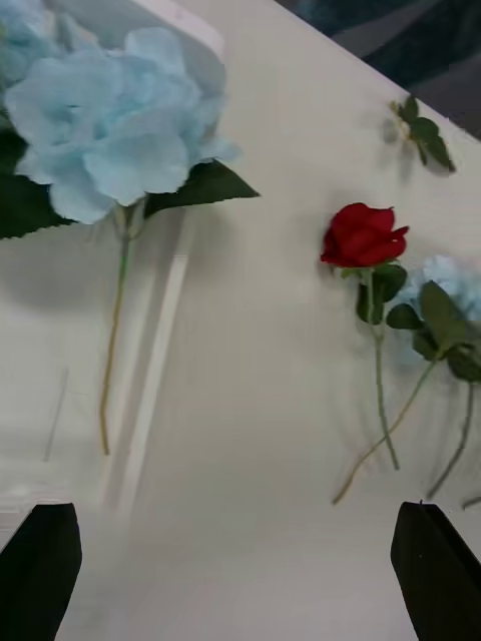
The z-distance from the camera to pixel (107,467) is 324 millimetres.
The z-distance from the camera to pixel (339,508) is 454 millimetres.
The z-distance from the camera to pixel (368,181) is 467 millimetres.
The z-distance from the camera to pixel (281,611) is 420 millimetres.
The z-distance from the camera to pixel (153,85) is 221 millimetres.
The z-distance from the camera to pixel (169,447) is 361 millimetres.
